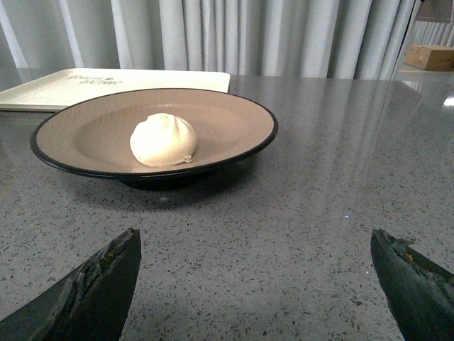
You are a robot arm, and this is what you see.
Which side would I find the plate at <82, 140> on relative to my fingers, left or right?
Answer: left
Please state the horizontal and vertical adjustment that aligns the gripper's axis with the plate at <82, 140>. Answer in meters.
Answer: 0.14 to the left / 0.03 down
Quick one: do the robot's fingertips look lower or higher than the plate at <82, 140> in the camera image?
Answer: lower
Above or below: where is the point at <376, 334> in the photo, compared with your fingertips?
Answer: below
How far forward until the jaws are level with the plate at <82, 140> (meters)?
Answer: 0.17
